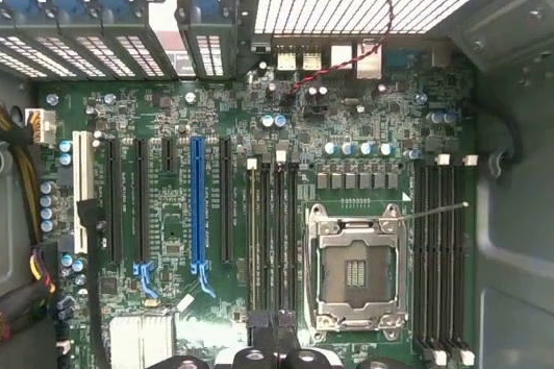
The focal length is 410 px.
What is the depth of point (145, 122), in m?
0.301
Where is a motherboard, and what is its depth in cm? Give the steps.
Pixel: (251, 195)
Edges: (44, 230), (472, 217)
Apparent size = sqrt((472 - 44)^2 + (230 - 217)^2) = 428 px
Actual size: about 31.8 cm
Distance = focal length * actual size / apparent size = 410 * 31.8 / 428 = 30.5 cm
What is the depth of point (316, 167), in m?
0.304
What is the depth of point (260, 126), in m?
0.303
